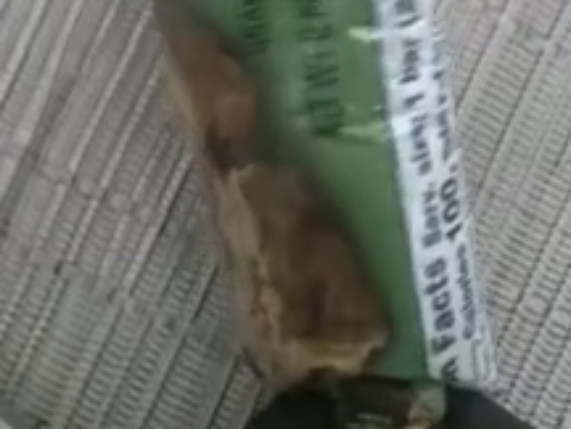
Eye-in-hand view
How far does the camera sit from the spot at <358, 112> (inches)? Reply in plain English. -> The spot at <358, 112> appears at a camera distance of 3.5 inches.
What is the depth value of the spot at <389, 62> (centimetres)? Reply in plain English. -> The distance between the lens and the spot at <389, 62> is 8.9 centimetres.
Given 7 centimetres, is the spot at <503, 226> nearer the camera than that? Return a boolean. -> False
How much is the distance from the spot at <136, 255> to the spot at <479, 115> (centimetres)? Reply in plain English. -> Straight-line distance, the spot at <136, 255> to the spot at <479, 115>: 4.9 centimetres.
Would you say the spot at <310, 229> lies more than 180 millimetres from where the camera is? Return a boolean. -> False
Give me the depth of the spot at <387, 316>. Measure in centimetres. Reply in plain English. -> Along the camera's viewing axis, the spot at <387, 316> is 9.1 centimetres out.
